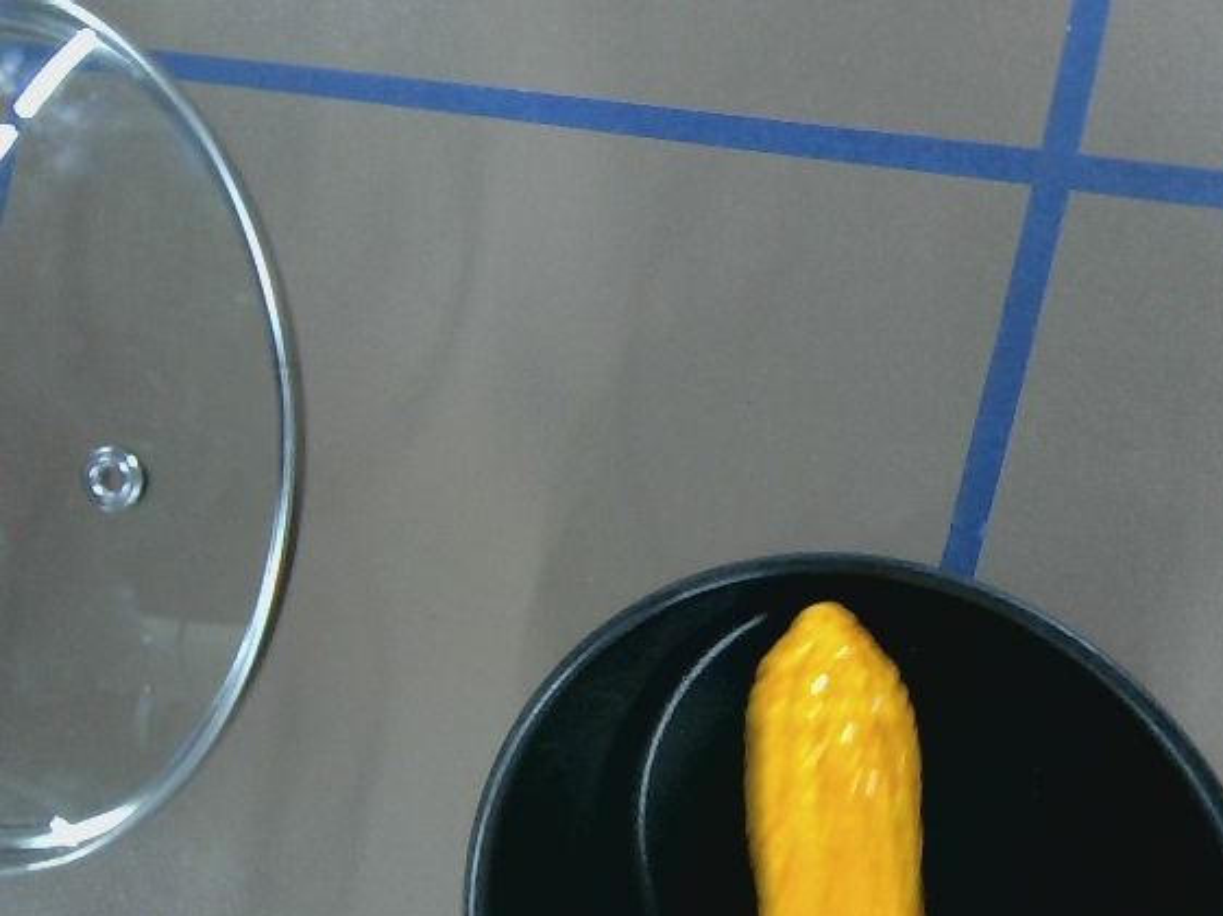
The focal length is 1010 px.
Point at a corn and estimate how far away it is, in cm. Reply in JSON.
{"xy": [842, 829], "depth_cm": 22.5}
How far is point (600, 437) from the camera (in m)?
0.325
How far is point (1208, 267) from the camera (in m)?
0.271
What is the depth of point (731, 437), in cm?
31.1
